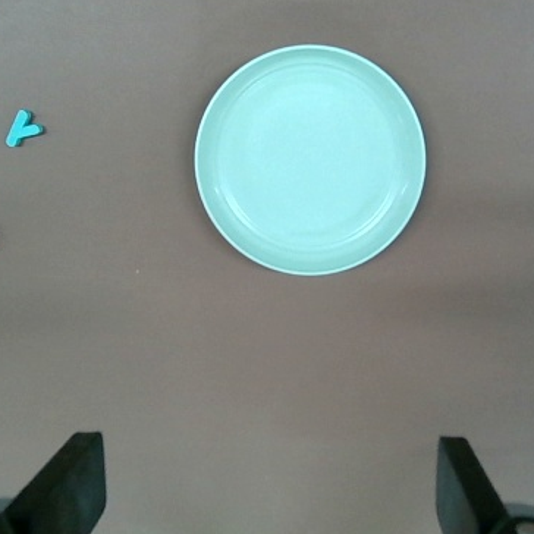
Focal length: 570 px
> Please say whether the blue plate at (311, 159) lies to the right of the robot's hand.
Yes.
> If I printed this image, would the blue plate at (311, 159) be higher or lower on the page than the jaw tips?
Higher.
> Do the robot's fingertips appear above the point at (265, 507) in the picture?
Yes.
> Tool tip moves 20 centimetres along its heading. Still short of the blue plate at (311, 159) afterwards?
Yes.
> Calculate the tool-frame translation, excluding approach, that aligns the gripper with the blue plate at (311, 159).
Right by 1.3 centimetres / up by 9.4 centimetres.
